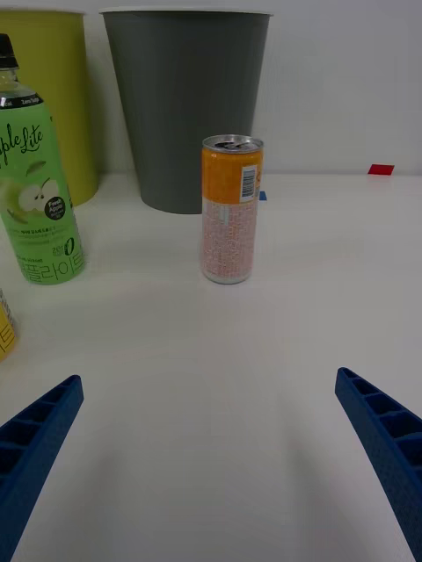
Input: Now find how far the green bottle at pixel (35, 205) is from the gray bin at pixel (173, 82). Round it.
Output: Taking depth into account, the gray bin at pixel (173, 82) and the green bottle at pixel (35, 205) are 20 cm apart.
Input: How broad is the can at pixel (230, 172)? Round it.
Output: From the image, the width of the can at pixel (230, 172) is estimated at 5 cm.
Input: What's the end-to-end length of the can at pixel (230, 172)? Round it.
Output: At its longest, the can at pixel (230, 172) measures roughly 14 cm.
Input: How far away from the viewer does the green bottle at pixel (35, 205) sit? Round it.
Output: Relative to the camera, the green bottle at pixel (35, 205) sits at a depth of 30 cm.
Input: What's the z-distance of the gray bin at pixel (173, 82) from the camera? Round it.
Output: The gray bin at pixel (173, 82) lies at roughly 37 cm from the camera.
